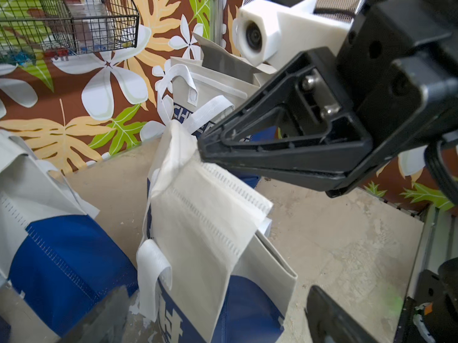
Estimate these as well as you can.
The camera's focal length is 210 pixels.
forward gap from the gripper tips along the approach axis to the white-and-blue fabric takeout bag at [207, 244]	0.018m.
